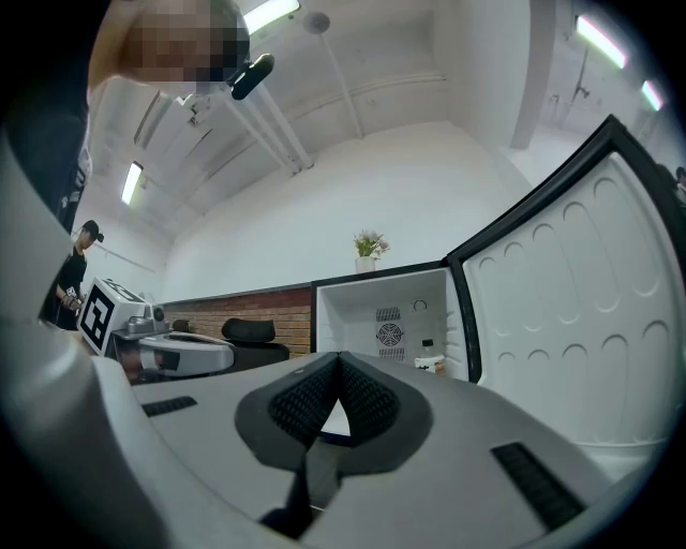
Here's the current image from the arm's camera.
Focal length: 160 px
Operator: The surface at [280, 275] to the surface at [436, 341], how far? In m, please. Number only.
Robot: 1.17
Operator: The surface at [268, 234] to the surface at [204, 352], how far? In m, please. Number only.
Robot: 1.57
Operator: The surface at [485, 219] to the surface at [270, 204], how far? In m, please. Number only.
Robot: 2.02
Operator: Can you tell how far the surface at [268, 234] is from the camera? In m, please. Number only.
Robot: 1.50
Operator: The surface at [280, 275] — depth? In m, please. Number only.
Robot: 1.27
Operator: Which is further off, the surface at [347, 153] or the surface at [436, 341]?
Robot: surface at [347, 153]
